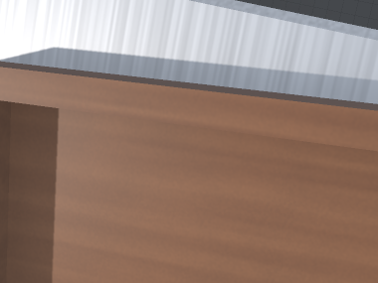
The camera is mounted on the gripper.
The tray seen at [263, 242] has a depth from the camera of 0.132 meters.
The spot at [307, 72] has a depth from the camera of 0.127 meters.
The spot at [11, 241] has a depth from the camera of 0.158 meters.
The spot at [32, 232] has a depth from the camera of 0.155 meters.
